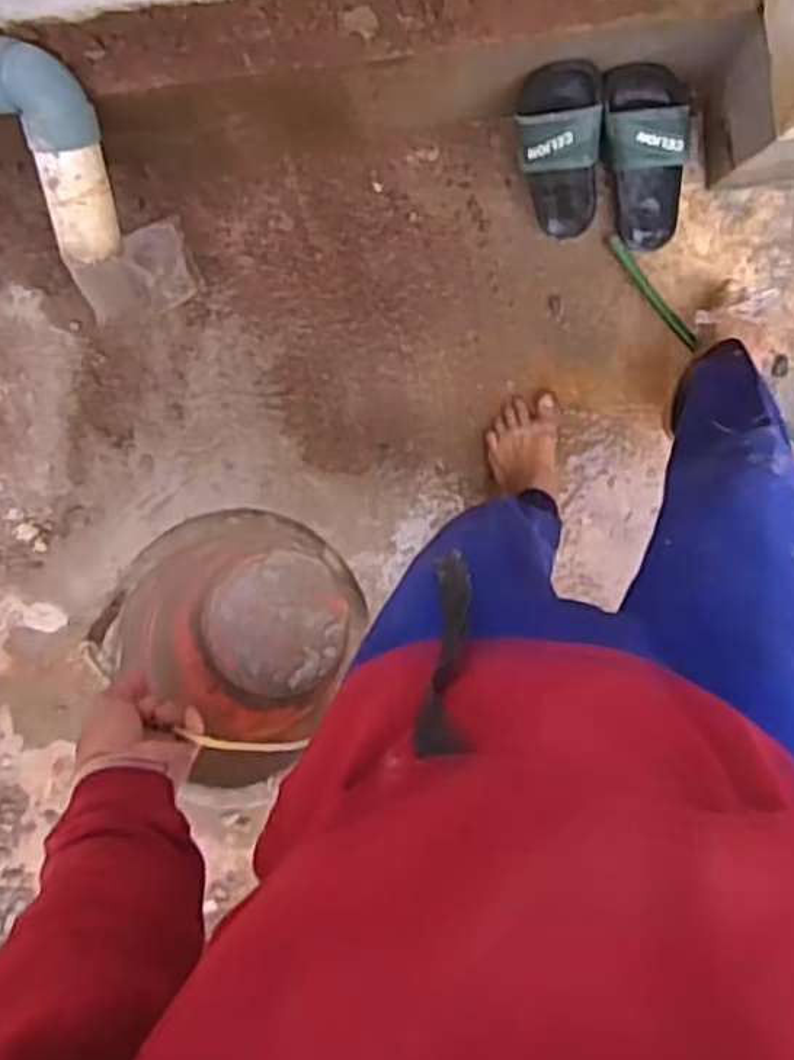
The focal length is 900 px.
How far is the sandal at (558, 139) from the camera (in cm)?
118.6
